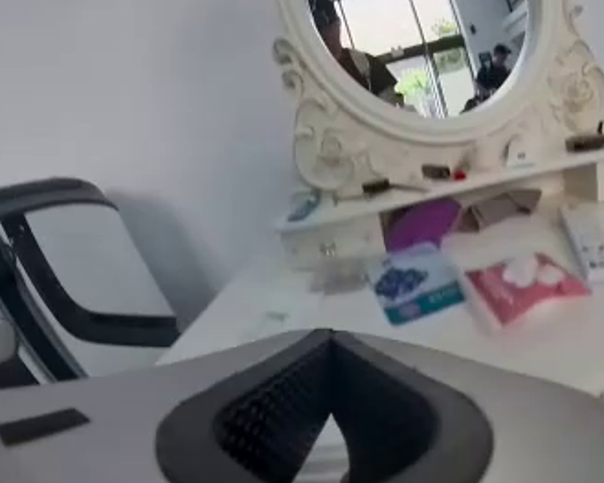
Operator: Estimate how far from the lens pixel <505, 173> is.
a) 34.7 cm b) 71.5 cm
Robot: a
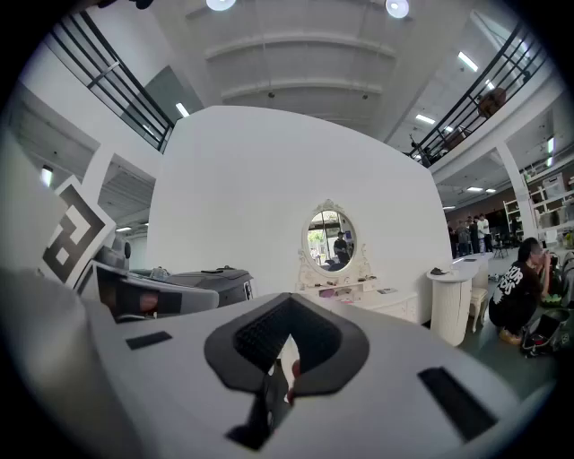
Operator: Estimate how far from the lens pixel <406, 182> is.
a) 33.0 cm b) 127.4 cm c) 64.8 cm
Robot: b
